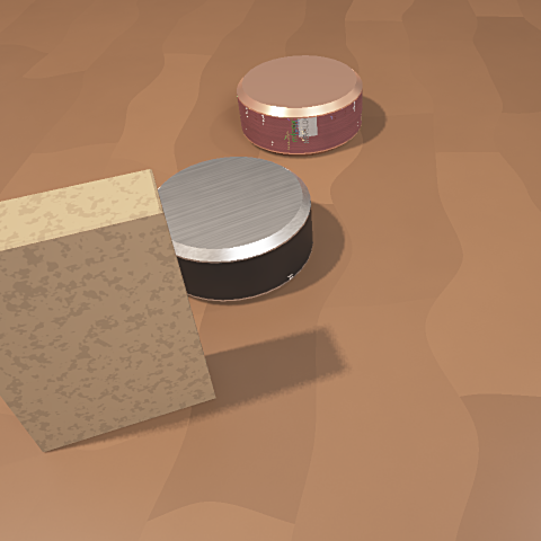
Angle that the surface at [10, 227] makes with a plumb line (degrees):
90°
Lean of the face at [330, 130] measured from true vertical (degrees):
0°
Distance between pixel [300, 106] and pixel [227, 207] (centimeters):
10.7 centimetres
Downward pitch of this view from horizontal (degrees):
44°
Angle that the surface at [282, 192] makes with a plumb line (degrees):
90°
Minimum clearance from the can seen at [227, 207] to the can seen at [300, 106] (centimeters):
4.9 centimetres
